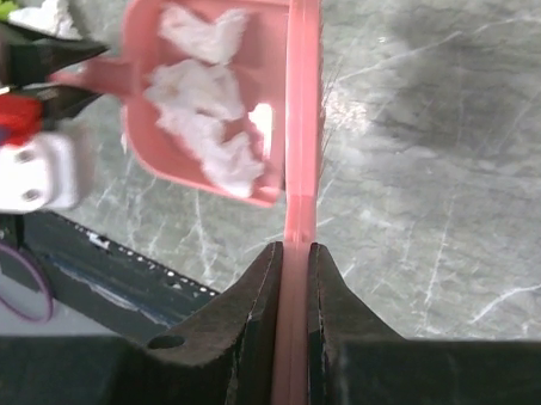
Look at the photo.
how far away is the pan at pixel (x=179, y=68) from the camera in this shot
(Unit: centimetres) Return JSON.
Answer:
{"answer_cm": 35.3}
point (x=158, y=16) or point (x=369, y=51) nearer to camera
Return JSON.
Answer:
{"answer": "point (x=369, y=51)"}
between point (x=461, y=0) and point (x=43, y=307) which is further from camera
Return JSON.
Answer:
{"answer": "point (x=43, y=307)"}
